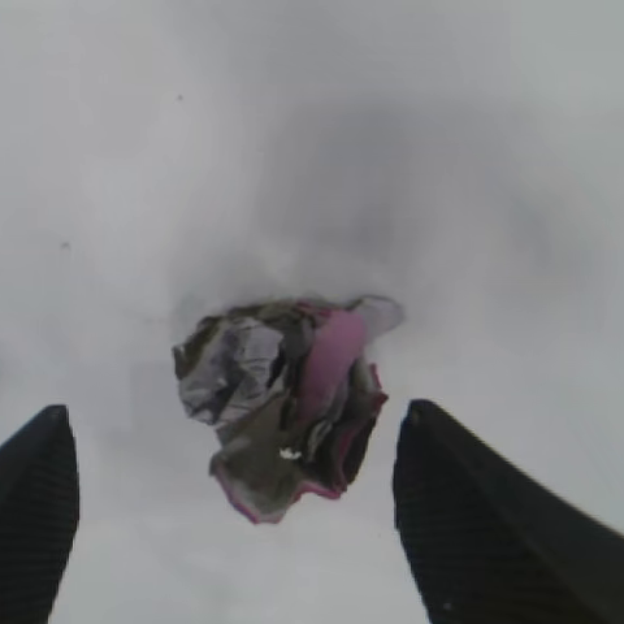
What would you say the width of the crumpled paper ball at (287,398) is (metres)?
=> ~0.04 metres
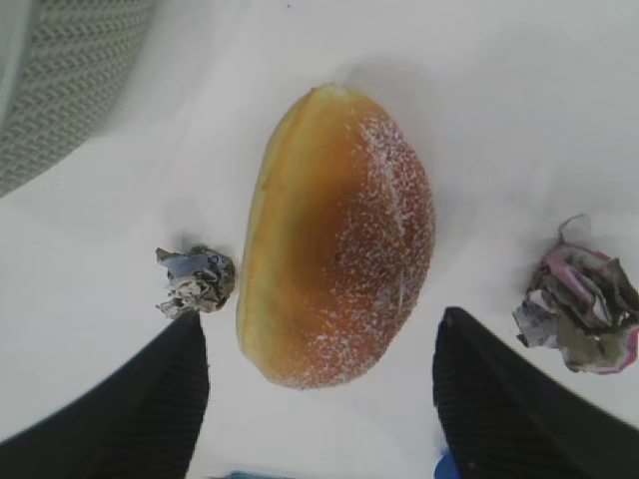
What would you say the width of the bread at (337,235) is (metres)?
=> ~0.06 metres
